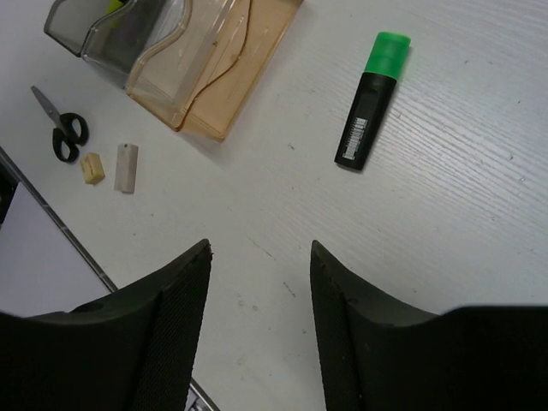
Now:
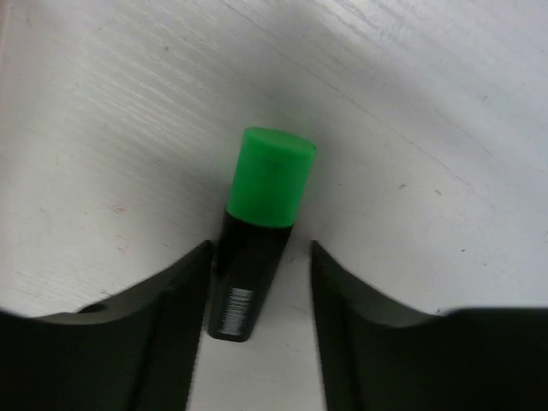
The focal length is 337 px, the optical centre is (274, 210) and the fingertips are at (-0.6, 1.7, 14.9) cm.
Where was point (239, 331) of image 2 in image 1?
[354, 156]
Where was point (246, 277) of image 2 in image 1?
[366, 109]
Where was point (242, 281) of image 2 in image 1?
[363, 112]
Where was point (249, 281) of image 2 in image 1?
[367, 112]
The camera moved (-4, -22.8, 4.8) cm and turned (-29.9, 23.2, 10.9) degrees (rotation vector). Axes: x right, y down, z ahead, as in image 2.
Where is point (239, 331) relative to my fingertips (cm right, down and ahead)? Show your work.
Match in image 1: (354, 156)
Lens distortion: small
With the camera's turn undone = (354, 156) rotated by (29.9, -23.2, -10.9) degrees = (180, -68)
Shift in y = -68 - 331 = -399 px
Pixels from centre = -68 - 210 = -278 px
Depth = (focal length * move down - pixels from centre * move ahead) / shift = (337 * (-22.8) - (-278) * 4.8) / (-399) = (-7683.6 - (-1334.4)) / (-399) = -6349.2 / (-399) = 15.9 cm
Right of the camera = (x - centre x) * depth / focal length = (239 - 274) * 15.9 / 337 = -1.7 cm
Down from the camera = (y - centre y) * depth / focal length = (331 - 210) * 15.9 / 337 = 5.7 cm
From the fingertips = (right, down, depth) - fingertips = (-1.7, 5.7, 15.9) - (-0.6, 1.7, 14.9) = (-1.1, 4.0, 1.0) cm
Is that point where the fingertips would close? no
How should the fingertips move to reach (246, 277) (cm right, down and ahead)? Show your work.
Match in image 1: (366, 109)
Lens distortion: small
With the camera's turn undone = (366, 109) rotated by (29.9, -23.2, -10.9) degrees = (182, -151)
Shift in y = -151 - 277 = -428 px
Pixels from centre = -151 - 210 = -361 px
Depth = (focal length * move down - pixels from centre * move ahead) / shift = (337 * (-22.8) - (-361) * 4.8) / (-428) = (-7683.6 - (-1732.8)) / (-428) = -5950.8 / (-428) = 13.9 cm
Right of the camera = (x - centre x) * depth / focal length = (246 - 274) * 13.9 / 337 = -1.2 cm
Down from the camera = (y - centre y) * depth / focal length = (277 - 210) * 13.9 / 337 = 2.8 cm
From the fingertips = (right, down, depth) - fingertips = (-1.2, 2.8, 13.9) - (-0.6, 1.7, 14.9) = (-0.6, 1.1, -1.0) cm
Is that point where the fingertips would close? yes
